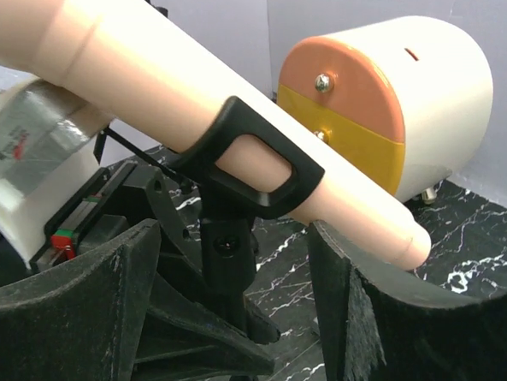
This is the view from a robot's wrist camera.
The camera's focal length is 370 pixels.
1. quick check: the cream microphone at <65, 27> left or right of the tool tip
left
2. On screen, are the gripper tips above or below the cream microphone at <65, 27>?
below
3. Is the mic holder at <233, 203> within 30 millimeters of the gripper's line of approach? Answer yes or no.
yes
